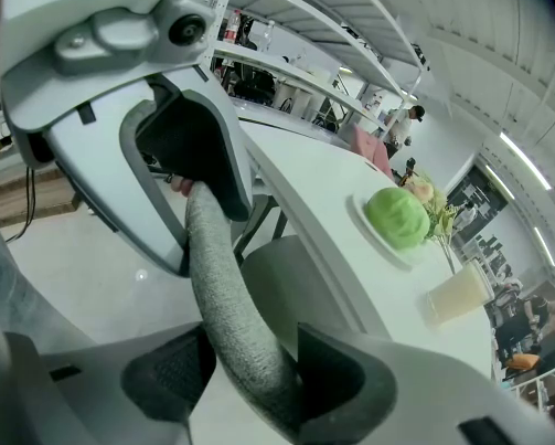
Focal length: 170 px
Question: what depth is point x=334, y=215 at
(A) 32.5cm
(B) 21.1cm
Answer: B

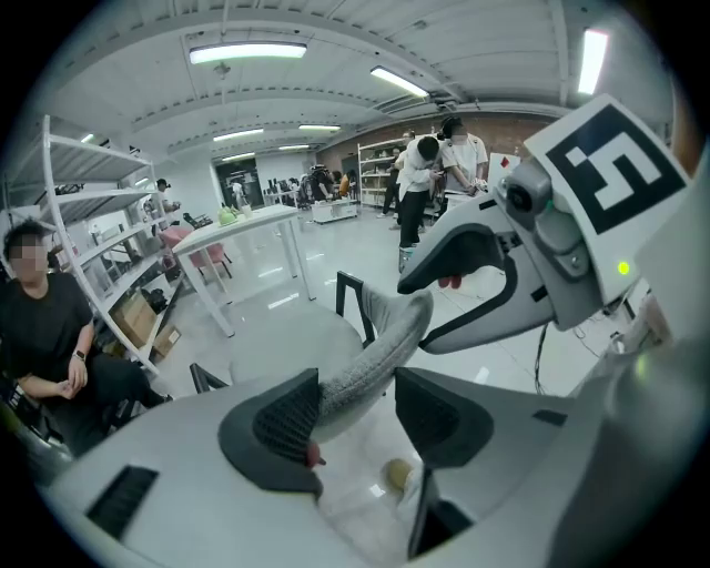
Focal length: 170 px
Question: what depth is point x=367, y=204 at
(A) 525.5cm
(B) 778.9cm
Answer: A

